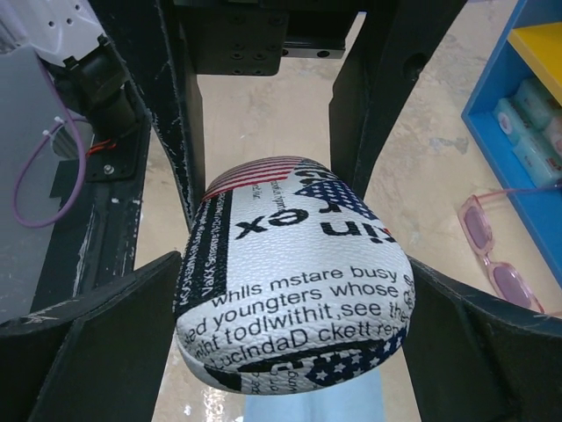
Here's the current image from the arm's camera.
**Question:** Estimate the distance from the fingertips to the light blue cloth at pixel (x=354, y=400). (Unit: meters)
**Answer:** 0.254 m

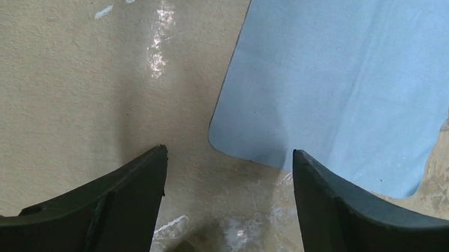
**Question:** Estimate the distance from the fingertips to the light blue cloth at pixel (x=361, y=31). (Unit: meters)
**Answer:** 0.098 m

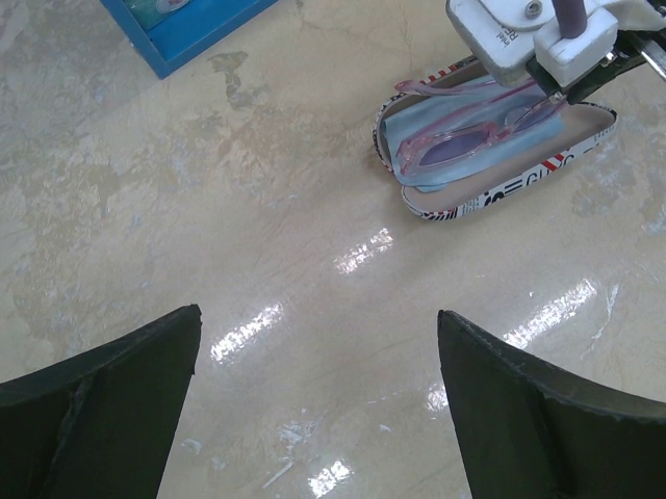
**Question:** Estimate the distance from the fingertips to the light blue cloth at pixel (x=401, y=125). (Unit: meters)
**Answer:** 0.189 m

